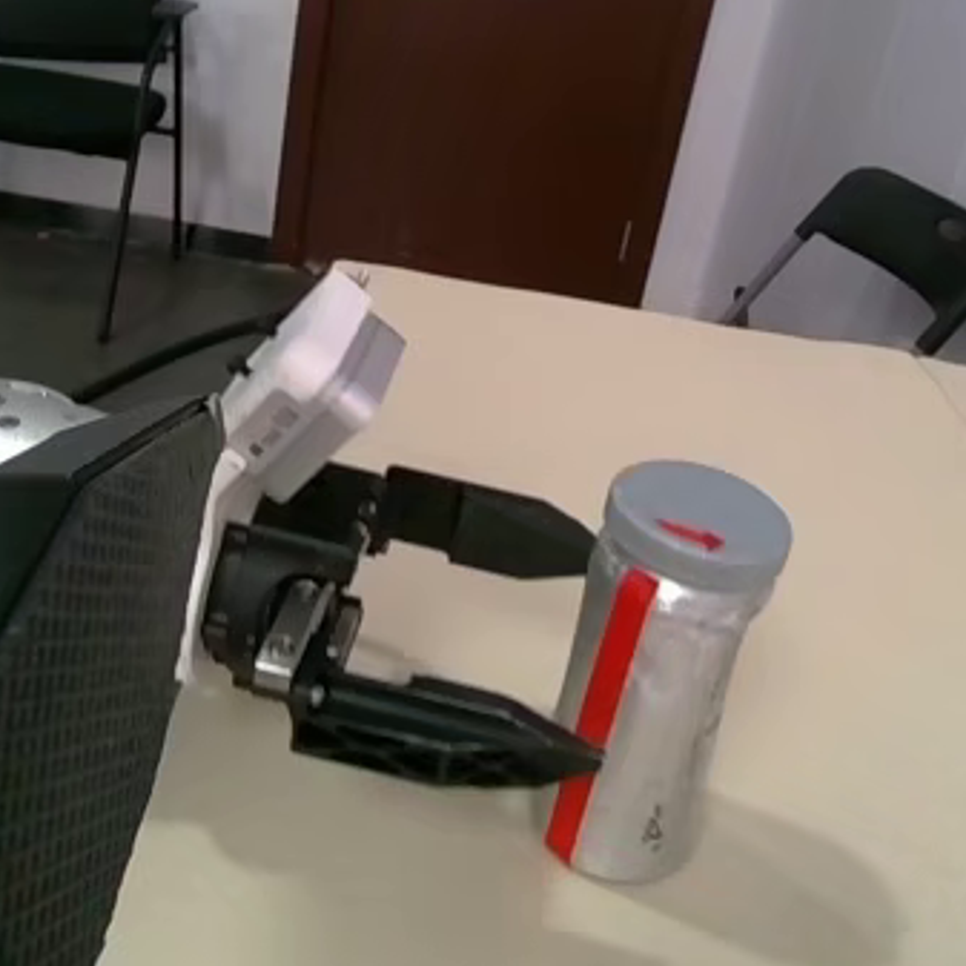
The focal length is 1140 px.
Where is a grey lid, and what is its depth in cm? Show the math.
Location: (692, 523)
Edge pixels: (608, 495), (788, 555)
Span in the image = sqrt((788 - 608)^2 + (555 - 495)^2) = 190 px
True span ≈ 5.0 cm
Depth = focal length * true span / span in the image = 1140 * 5.0 / 190 = 30.0 cm
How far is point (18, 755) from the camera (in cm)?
6.3
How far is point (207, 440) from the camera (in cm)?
10.4
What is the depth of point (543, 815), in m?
0.34
